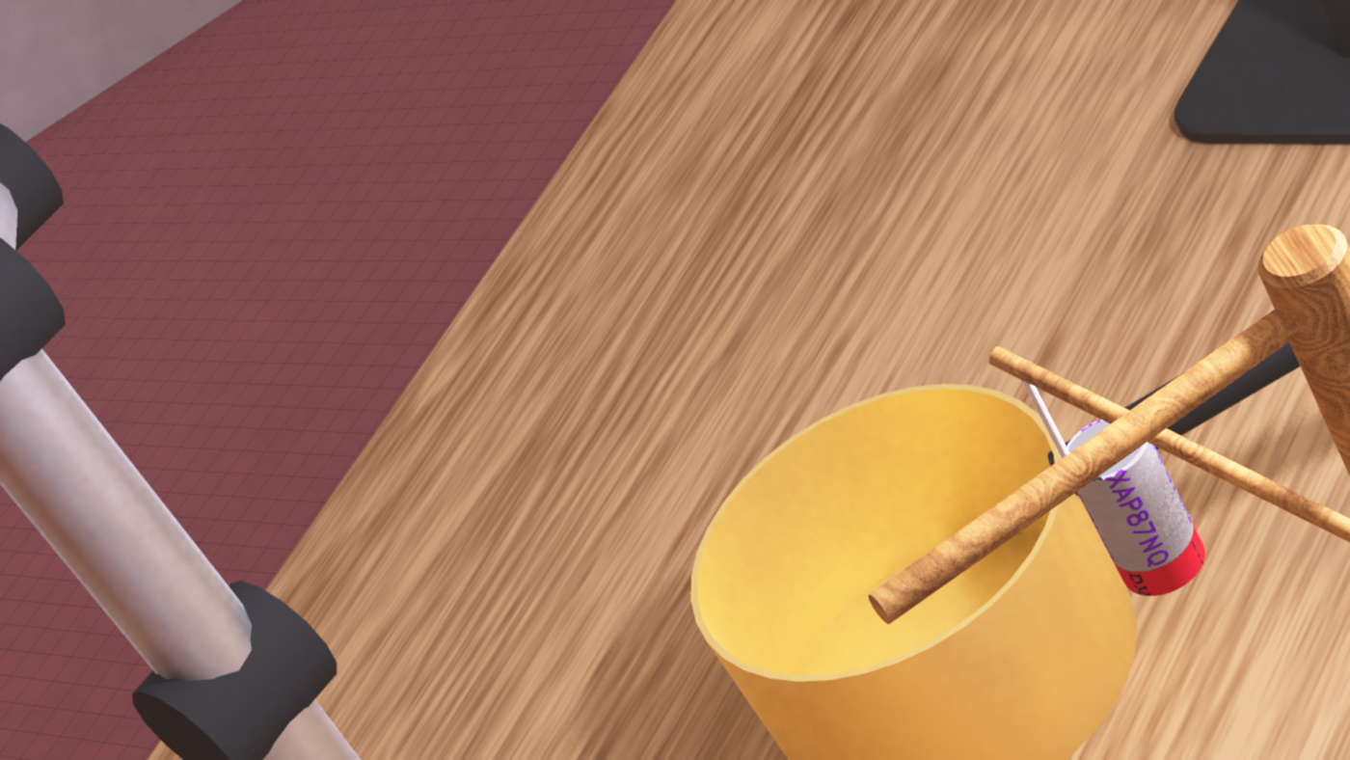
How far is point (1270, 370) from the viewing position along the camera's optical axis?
1306mm

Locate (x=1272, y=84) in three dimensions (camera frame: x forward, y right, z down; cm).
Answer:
(160.5, 29.8, -14.7)

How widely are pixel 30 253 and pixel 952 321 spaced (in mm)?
2620

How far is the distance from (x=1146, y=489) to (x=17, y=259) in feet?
1.52

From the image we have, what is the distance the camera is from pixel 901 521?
4.787 feet

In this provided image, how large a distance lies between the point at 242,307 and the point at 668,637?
2258 millimetres

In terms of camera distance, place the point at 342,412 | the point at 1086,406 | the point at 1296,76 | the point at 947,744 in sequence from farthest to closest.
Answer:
1. the point at 342,412
2. the point at 1296,76
3. the point at 947,744
4. the point at 1086,406

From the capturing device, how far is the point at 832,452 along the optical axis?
1.43 meters

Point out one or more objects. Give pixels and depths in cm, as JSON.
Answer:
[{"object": "pot", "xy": [875, 523], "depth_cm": 145.7}]

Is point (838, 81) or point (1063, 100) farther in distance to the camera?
point (838, 81)

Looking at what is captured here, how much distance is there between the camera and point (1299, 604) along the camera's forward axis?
4.429 feet

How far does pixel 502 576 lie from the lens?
1.61m

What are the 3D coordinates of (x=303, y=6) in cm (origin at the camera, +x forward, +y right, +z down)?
(420.1, -48.5, -48.7)

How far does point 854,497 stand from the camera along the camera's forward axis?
4.748 ft

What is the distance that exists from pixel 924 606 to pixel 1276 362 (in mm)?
222

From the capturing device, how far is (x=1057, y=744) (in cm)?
133.8

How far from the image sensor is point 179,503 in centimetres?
346.5
